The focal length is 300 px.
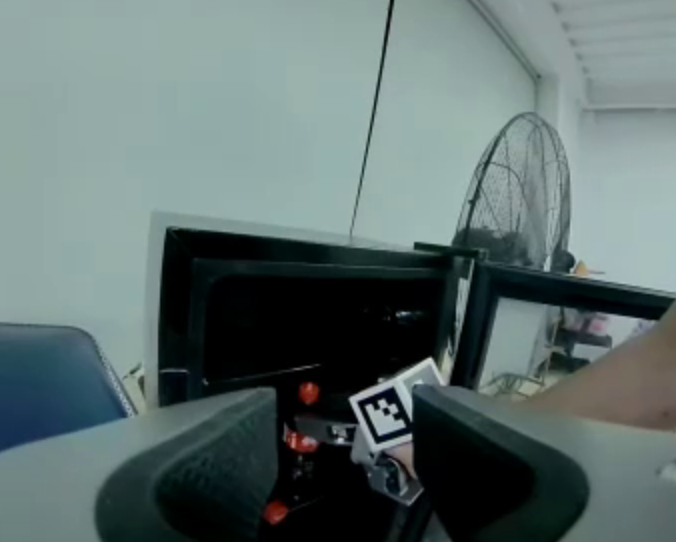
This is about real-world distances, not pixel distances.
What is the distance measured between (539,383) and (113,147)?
3.384 feet

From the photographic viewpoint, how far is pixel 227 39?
2.369 feet

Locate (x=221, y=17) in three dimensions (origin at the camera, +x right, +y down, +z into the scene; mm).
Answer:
(-360, -746, 690)

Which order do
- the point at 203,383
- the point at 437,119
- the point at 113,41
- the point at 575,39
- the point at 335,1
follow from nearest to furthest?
the point at 203,383 < the point at 113,41 < the point at 335,1 < the point at 437,119 < the point at 575,39

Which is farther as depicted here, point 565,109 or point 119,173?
point 565,109

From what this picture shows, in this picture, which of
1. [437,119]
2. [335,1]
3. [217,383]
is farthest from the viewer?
[437,119]

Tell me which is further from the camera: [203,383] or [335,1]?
[335,1]

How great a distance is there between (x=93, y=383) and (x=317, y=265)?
485 millimetres

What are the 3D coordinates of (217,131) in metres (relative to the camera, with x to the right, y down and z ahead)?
(-0.357, -0.402, 0.793)

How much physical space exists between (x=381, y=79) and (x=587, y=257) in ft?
9.331

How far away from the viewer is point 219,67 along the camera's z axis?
738mm

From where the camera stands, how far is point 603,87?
7.019 ft

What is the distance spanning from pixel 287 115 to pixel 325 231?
431mm

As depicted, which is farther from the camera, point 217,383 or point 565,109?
point 565,109

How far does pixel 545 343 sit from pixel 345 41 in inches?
45.43

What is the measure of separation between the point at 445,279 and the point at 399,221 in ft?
3.165

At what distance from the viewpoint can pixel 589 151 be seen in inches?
96.68

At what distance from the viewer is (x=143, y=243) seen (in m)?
0.757

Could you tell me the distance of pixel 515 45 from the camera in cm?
164.6

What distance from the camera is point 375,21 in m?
0.991

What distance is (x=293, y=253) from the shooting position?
254 millimetres

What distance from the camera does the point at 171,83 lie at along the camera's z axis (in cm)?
68.0

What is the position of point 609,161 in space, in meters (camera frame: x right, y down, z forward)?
(2.795, -1.076, 2.324)
